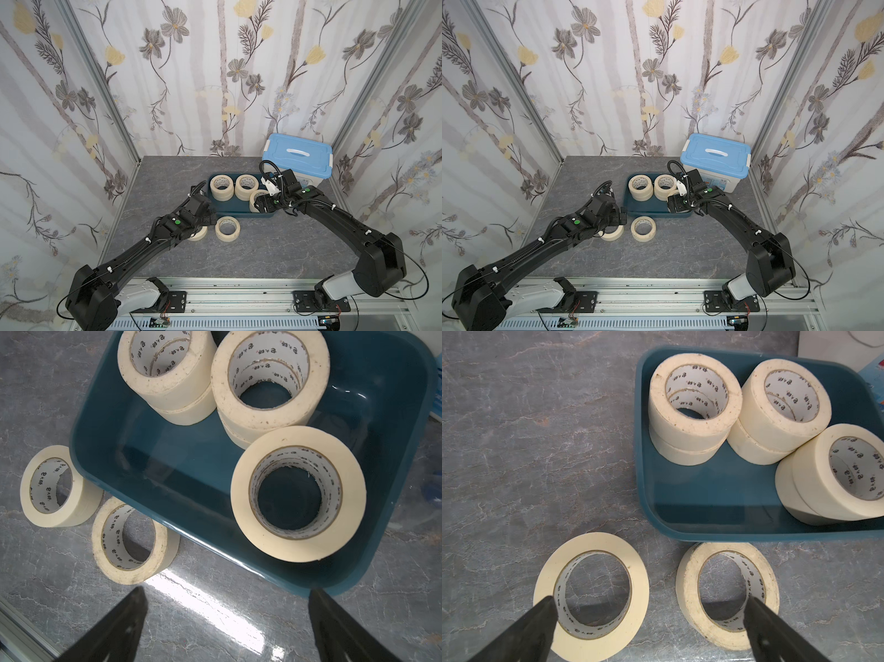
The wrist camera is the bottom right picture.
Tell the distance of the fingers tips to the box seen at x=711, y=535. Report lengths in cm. 11.7 cm.
